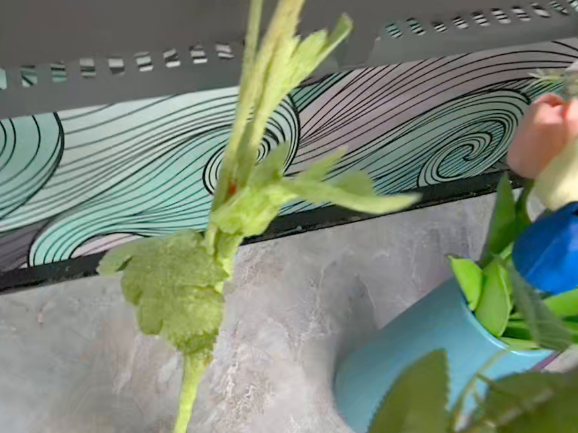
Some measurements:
**Question:** Give me the depth of pixel x=154, y=124. Measure in centimetres. Reply in plain English.
**Answer:** The depth at pixel x=154, y=124 is 44.4 centimeters.

**Question:** How far is pixel x=189, y=18 from me, looking through this camera? Measure in centimetres. Reply in plain English.
**Answer:** The depth of pixel x=189, y=18 is 19.1 centimeters.

**Question:** distance camera pixel x=233, y=398
Measure in centimetres. Reply in plain English.
**Answer:** The photo places pixel x=233, y=398 at a depth of 46.6 centimeters.

**Question:** Along the camera's viewing axis, how much farther is pixel x=254, y=373 than pixel x=215, y=324? Measure in centimetres. Reply in plain English.
**Answer:** The depth offset of pixel x=254, y=373 relative to pixel x=215, y=324 is 34.2 centimeters.

**Question:** Distance from pixel x=254, y=373 to pixel x=154, y=124? Measure in centimetres. Reply in plain English.
**Answer:** The 3D distance between pixel x=154, y=124 and pixel x=254, y=373 comes to 27.1 centimeters.

**Question:** Is pixel x=432, y=393 farther from the camera than pixel x=90, y=59, or is it the other way around? Reply in plain English.
**Answer:** Between pixel x=90, y=59 and pixel x=432, y=393, the one that lies farther from the camera is pixel x=90, y=59.

